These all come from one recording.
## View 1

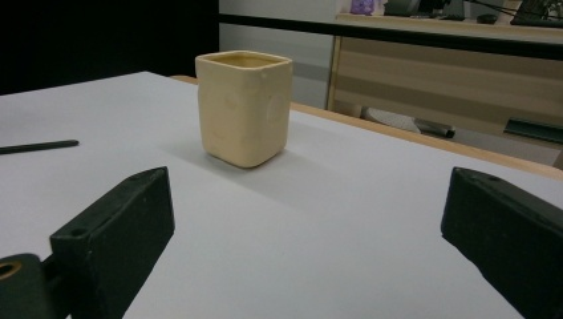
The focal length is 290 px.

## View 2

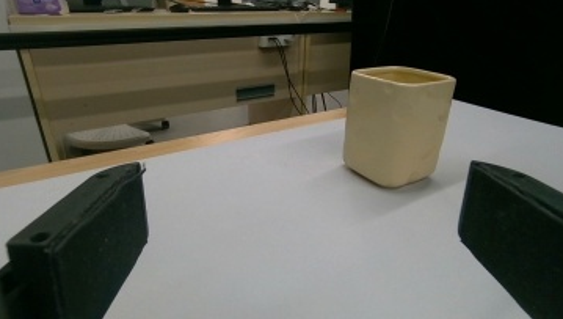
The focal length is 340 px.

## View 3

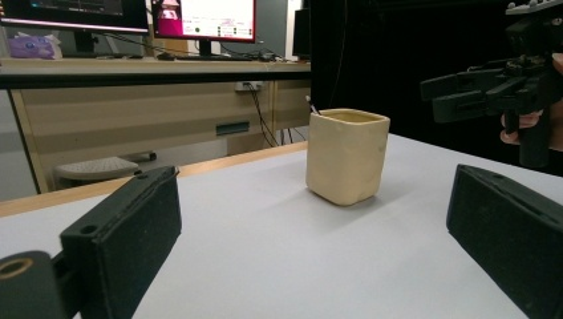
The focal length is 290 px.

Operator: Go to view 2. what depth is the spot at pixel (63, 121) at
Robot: Approximately 49.2 inches.
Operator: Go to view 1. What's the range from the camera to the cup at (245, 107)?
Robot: The cup at (245, 107) sits about 10.7 inches away.
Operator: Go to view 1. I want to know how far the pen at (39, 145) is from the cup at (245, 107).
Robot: Best guess: 10.0 inches.
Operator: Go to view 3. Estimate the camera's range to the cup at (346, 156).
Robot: 13.3 inches.
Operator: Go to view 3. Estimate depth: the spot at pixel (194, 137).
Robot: The spot at pixel (194, 137) sits about 60.6 inches away.
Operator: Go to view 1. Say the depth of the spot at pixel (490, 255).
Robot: Roughly 2.6 inches.
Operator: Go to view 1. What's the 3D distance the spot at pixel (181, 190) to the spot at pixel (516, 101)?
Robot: Close to 53.4 inches.
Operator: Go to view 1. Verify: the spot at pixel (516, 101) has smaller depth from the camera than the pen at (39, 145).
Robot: no
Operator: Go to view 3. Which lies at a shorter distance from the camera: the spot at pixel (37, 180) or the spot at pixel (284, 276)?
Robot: The closer one is the spot at pixel (284, 276).
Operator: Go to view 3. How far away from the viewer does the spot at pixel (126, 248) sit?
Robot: The camera is 2.5 inches from the spot at pixel (126, 248).
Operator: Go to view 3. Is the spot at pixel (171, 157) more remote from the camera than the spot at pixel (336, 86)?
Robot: yes
